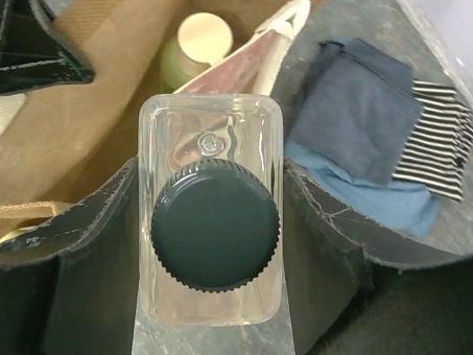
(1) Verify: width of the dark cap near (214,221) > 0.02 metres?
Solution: Yes.
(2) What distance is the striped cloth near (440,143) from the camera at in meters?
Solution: 0.524
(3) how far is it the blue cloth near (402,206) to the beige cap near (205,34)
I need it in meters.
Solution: 0.325
